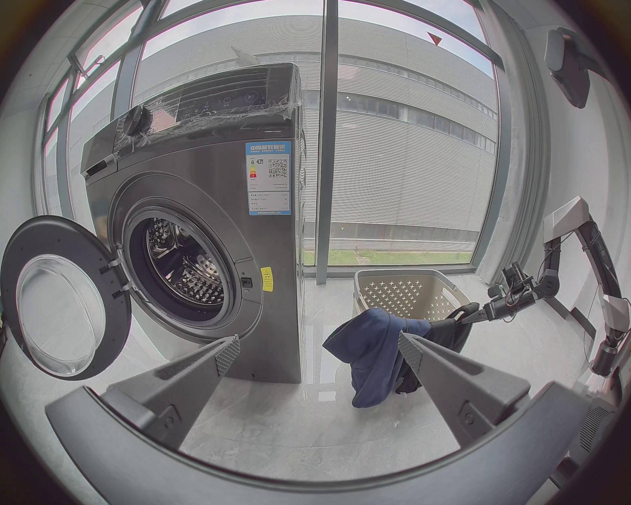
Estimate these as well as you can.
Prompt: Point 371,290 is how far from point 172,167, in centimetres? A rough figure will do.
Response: 69

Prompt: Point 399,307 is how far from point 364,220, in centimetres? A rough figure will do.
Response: 62

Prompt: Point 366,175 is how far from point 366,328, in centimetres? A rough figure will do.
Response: 90

